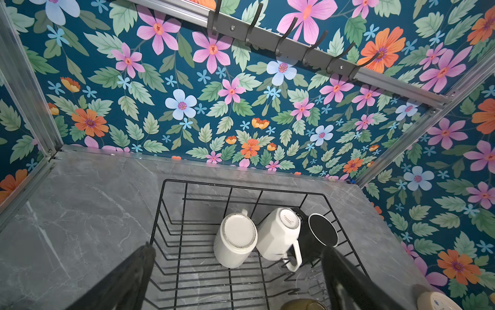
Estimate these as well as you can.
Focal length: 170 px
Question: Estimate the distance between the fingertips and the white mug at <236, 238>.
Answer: ~27.7 cm.

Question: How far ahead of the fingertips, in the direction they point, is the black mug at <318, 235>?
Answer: ~21.4 cm.

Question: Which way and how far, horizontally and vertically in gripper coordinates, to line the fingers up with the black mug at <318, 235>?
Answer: 18.9 cm to the right; 23.7 cm down.

